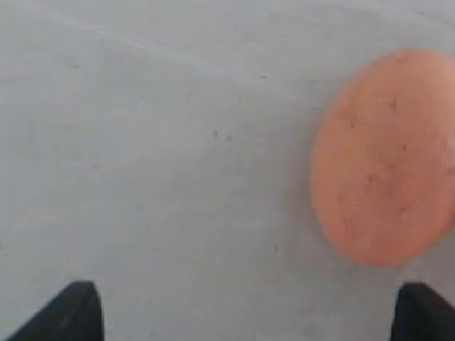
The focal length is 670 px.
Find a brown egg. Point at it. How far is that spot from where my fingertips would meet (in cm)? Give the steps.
Where the fingertips would meet: pixel (250, 330), depth ~ 12.0 cm
Brown egg: pixel (398, 146), depth ~ 16.3 cm
Forward = object depth - fingertip depth = 16.3 - 12.0 = 4.3 cm
Right of the fingertips ~ 3.6 cm
Down from the fingertips ~ -3.3 cm
Distance = sqrt(forward**2 + right**2 + down**2) = sqrt(4.3**2 + 3.6**2 + (-3.3)**2) = 6.5 cm
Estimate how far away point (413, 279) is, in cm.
20.7
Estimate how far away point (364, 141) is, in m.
0.165
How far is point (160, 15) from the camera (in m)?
0.211
